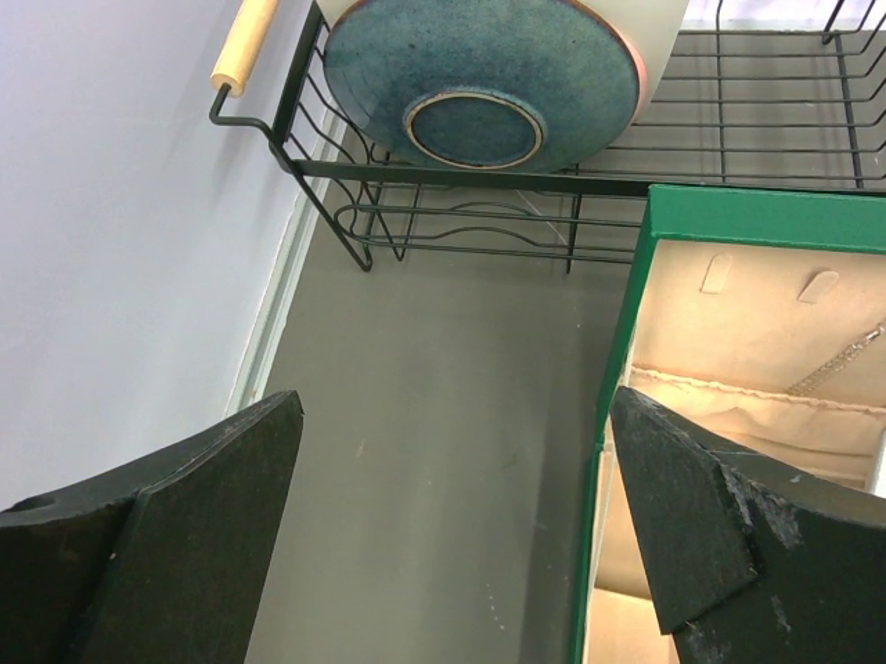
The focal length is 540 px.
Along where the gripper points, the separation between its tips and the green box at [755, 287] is 0.087 m.
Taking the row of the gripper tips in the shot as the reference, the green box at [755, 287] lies above it.
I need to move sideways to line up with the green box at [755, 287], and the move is 0.132 m to the right.
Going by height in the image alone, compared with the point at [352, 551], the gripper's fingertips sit higher.
